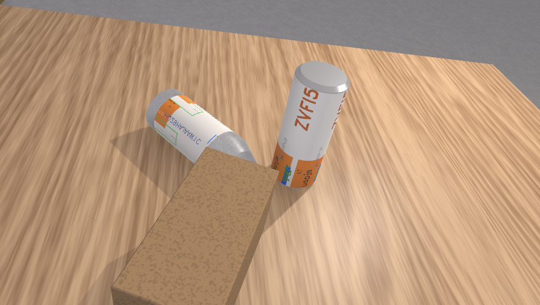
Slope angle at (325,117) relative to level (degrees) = 90
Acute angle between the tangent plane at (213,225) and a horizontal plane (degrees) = 0
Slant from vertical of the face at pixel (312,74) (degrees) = 90
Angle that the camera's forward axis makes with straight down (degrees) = 50
